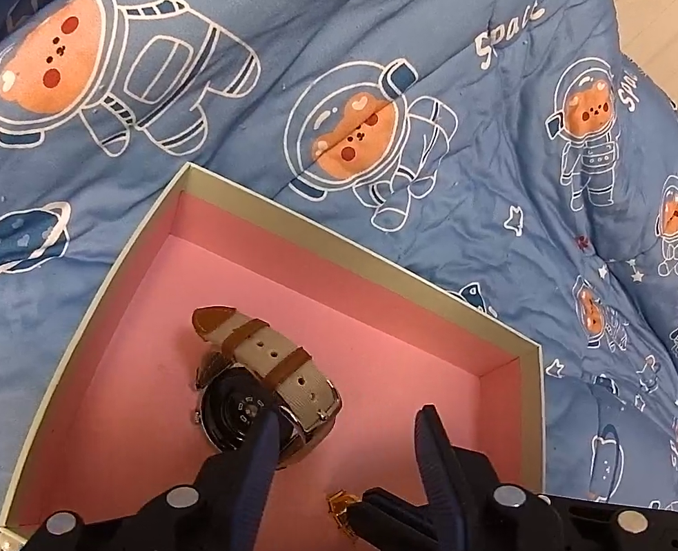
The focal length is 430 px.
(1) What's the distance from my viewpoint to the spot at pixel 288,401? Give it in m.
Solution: 0.122 metres
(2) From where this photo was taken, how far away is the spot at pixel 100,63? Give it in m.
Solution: 0.120 metres
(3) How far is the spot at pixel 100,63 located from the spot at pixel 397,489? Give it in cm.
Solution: 21.9 centimetres
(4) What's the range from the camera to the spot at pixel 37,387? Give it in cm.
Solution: 13.1 centimetres
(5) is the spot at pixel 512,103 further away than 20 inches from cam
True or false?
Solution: false
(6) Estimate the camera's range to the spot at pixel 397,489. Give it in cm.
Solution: 18.1 centimetres
